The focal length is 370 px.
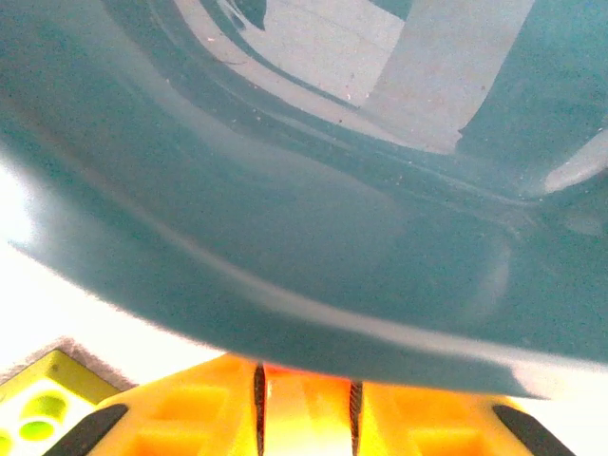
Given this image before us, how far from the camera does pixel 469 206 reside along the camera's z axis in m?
0.110

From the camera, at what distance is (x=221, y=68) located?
0.251ft

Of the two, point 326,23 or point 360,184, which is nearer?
point 326,23

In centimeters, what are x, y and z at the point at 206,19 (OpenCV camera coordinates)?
(-1.9, -3.9, 7.1)

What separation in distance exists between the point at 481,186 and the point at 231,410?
0.088m

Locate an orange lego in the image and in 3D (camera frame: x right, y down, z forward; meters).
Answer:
(307, 405), at (0.000, 0.038, 0.077)

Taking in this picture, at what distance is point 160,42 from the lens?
7.1 cm

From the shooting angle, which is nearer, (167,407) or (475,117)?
(167,407)

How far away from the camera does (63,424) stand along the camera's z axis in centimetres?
8.8

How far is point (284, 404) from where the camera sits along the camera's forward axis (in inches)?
3.03

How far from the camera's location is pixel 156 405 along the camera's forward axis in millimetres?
64

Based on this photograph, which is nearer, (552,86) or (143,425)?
(143,425)

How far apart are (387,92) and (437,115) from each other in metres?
0.016

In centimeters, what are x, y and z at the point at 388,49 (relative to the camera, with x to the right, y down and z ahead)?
(1.8, -3.9, 8.2)

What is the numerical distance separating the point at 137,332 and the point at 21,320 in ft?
0.084

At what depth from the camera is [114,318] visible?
0.094 metres

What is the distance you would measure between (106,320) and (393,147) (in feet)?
0.277

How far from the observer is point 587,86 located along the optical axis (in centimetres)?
10.0
